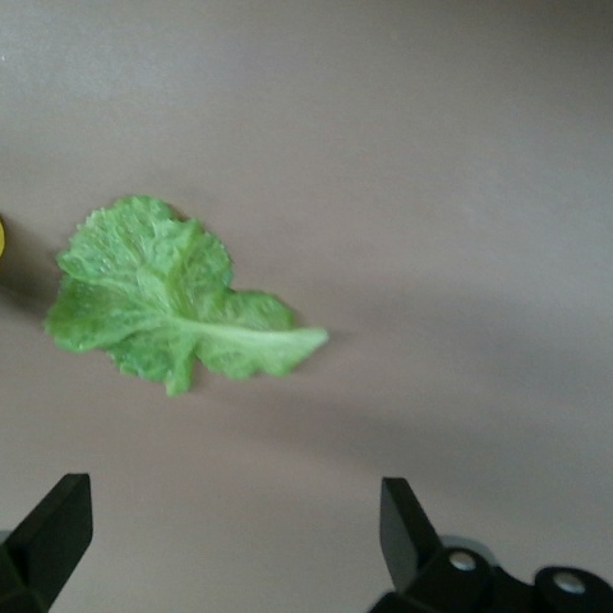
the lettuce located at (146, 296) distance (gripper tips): 16.8 centimeters.
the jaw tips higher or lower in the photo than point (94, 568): Higher.
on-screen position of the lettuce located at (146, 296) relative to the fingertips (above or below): Above.
